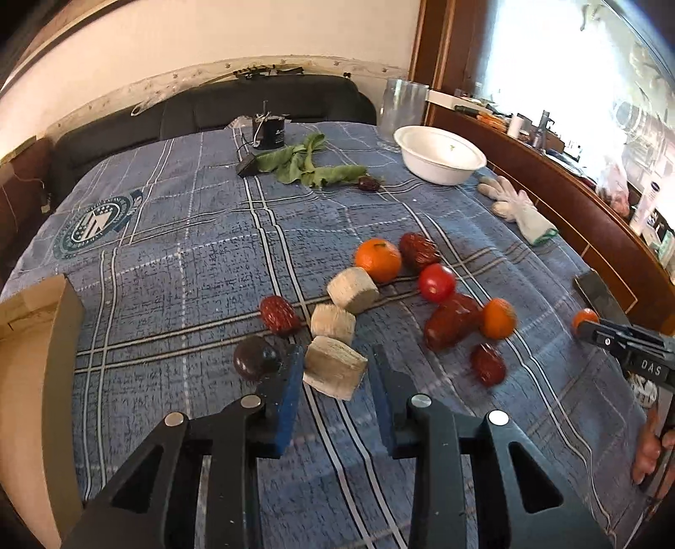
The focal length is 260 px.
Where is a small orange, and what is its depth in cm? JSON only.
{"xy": [378, 256], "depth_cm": 18.6}
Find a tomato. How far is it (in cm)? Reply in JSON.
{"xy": [437, 283], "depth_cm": 17.8}
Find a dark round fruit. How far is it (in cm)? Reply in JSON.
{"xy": [256, 359], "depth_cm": 13.1}
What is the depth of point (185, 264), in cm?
18.0
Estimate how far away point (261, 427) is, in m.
0.068
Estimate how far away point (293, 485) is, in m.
0.098
